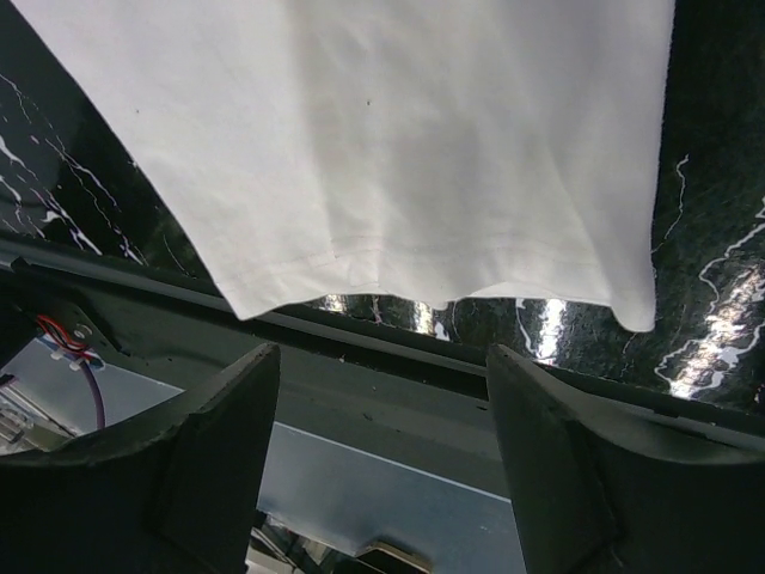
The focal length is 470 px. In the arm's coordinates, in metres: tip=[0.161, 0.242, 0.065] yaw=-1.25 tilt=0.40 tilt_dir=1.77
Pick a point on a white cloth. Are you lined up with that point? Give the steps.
White cloth: at (423, 150)
Spot straight below the gripper: (420, 278)
Error right in the image ~ -0.006 m
Error up in the image ~ 0.042 m
Image right, in the arm's axes = (cos(yaw), sin(yaw)) = (cos(-1.25), sin(-1.25)) = (0.315, -0.949)
Image up, in the arm's axes = (-sin(yaw), cos(yaw)) = (0.949, 0.315)
Move = error right * image right + error up * image up = -0.006 * (0.315, -0.949) + 0.042 * (0.949, 0.315) = (0.038, 0.019) m
Target = tip + move = (0.161, 0.242) + (0.038, 0.019) = (0.199, 0.261) m
Length of the move = sqrt(0.038**2 + 0.019**2) = 0.042 m
Lined up (within 0.02 m)? 0.042 >= 0.02, so no
